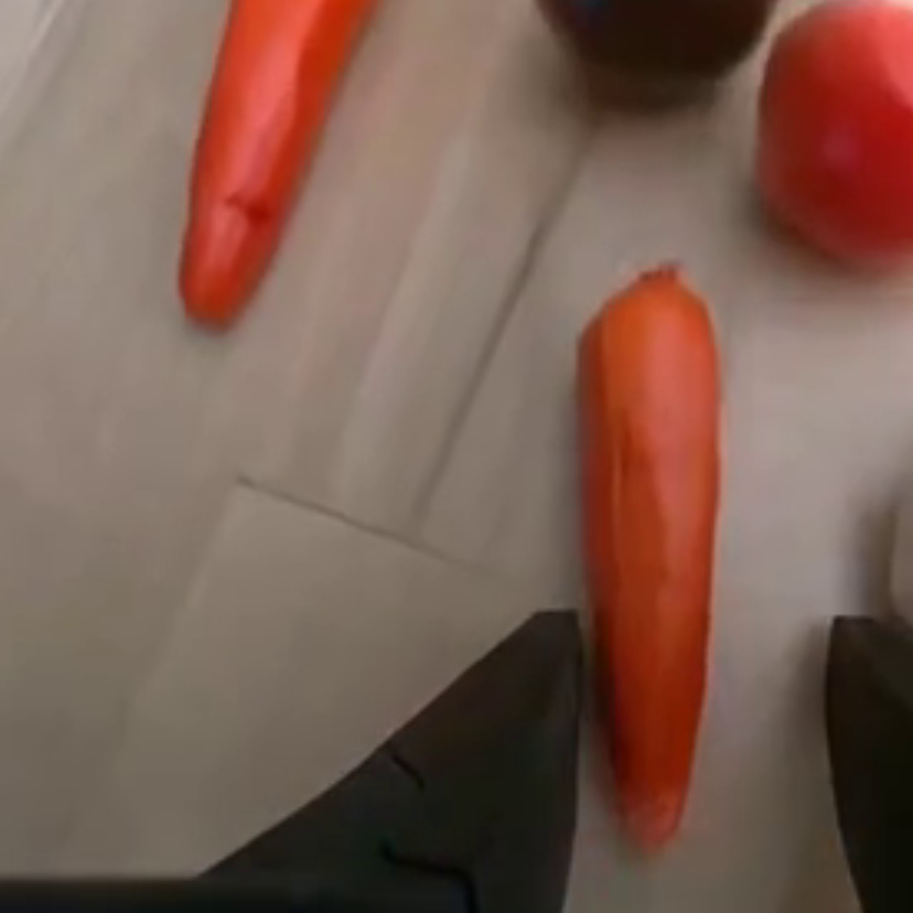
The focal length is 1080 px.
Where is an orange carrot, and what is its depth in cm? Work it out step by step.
Pixel: (319, 11)
Endpoints: (214, 82), (326, 110)
Size in pixels = sqrt((326 - 214)^2 + (110 - 82)^2) = 115 px
Physical size: about 1.2 cm
Depth = focal length * physical size / size in pixels = 1080 * 1.2 / 115 = 11.3 cm
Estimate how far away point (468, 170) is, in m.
0.121
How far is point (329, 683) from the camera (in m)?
0.109
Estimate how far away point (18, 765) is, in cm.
10.8
